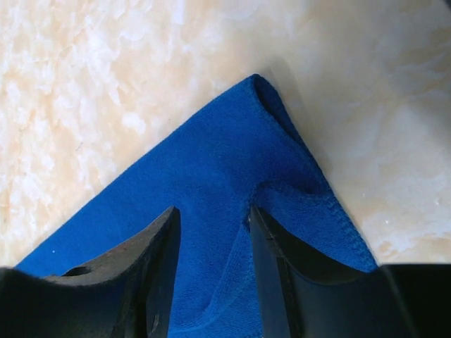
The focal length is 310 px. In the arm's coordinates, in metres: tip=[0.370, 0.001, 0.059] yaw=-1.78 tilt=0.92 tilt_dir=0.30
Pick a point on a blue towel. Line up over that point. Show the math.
Blue towel: pixel (234, 161)
Spot straight below the gripper: (254, 199)
Error right in the image ≈ -0.014 m
Error up in the image ≈ 0.023 m
Image right, in the arm's axes = (cos(yaw), sin(yaw)) = (cos(-1.78), sin(-1.78)) = (-0.208, -0.978)
Image up, in the arm's axes = (-sin(yaw), cos(yaw)) = (0.978, -0.208)
Move = error right · image right + error up · image up = -0.014 · (-0.208, -0.978) + 0.023 · (0.978, -0.208) = (0.025, 0.009) m
Goal = tip + move = (0.370, 0.001) + (0.025, 0.009) = (0.395, 0.010) m
Distance to move = √(0.025² + 0.009²) = 0.027 m
Lined up already (within 0.02 m)? 0.027 ≥ 0.02, so no
